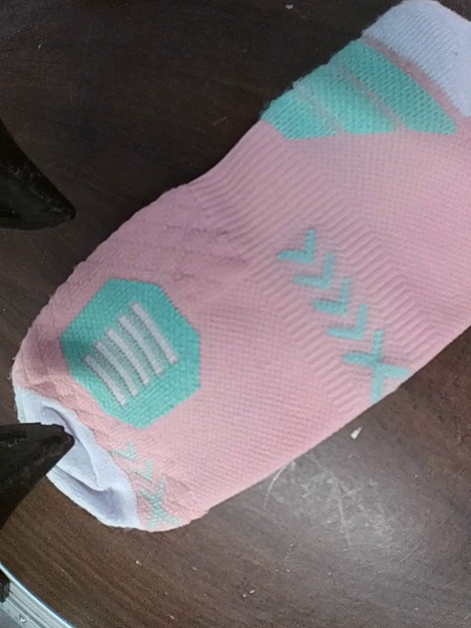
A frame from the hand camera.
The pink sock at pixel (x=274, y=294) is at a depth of 90 millimeters.
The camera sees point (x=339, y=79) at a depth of 72 millimeters.
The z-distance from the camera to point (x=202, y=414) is 99 millimeters.
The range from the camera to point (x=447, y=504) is 88 millimeters.
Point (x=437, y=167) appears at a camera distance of 70 millimeters.
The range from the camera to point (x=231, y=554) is 115 millimeters.
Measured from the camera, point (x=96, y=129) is 108 millimeters away.
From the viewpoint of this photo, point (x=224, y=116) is 94 millimeters away.
